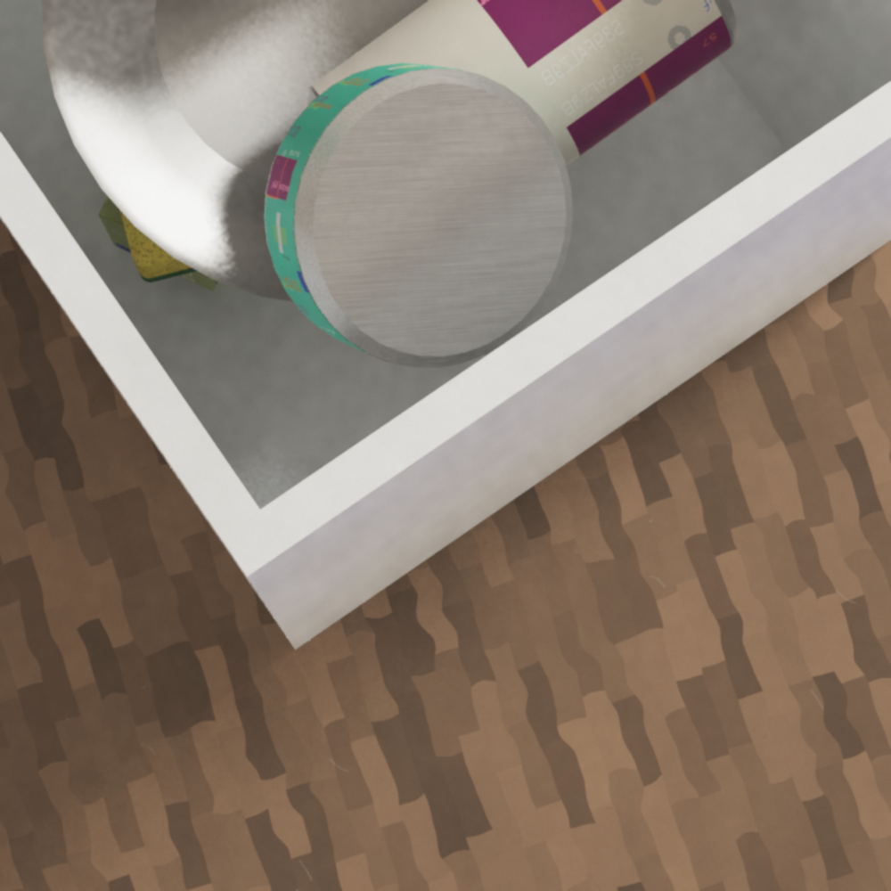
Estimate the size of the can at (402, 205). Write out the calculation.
True size ≈ 8.8 cm
Edges: (276, 155), (561, 269)
Size in the image = √((561 − 276)² + (269 − 155)²) = 307 px
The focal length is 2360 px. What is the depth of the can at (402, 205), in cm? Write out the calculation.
Depth = focal length × true size ÷ size in the image = 2360 × 8.8 ÷ 307 = 67.6 cm
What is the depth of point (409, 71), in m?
0.66
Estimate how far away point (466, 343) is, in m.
0.68
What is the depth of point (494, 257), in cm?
67.3
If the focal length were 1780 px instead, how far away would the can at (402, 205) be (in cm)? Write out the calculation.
Depth = focal length × true size ÷ size in the image = 1780 × 8.8 ÷ 307 = 51.0 cm
